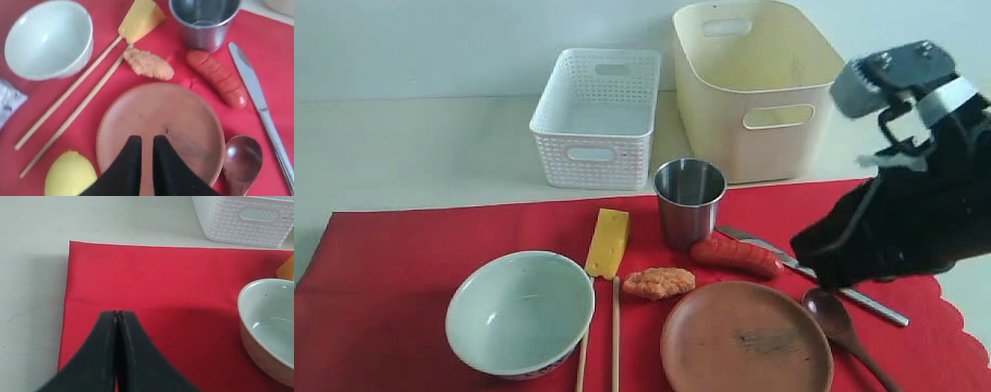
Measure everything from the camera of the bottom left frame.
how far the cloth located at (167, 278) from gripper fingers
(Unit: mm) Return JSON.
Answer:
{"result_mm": 272}
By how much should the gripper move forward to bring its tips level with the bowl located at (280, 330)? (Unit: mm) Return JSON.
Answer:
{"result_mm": 177}
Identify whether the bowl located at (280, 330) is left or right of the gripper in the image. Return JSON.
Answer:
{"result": "right"}
